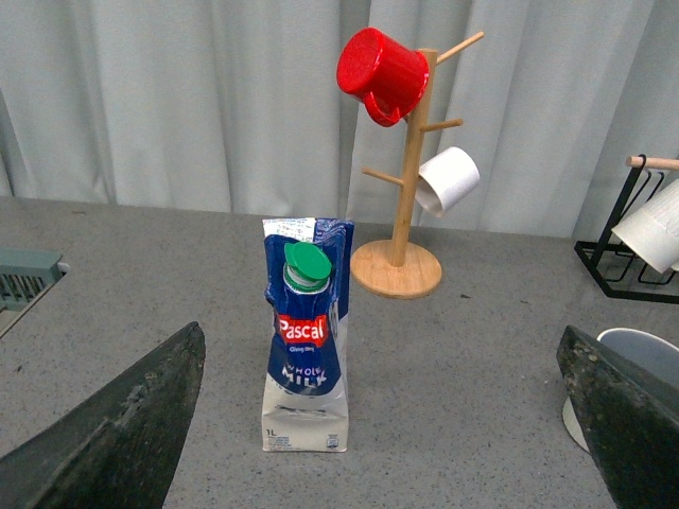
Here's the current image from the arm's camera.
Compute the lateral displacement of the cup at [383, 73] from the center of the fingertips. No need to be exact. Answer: right by 3 cm
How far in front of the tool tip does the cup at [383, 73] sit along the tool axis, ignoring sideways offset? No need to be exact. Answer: 36 cm
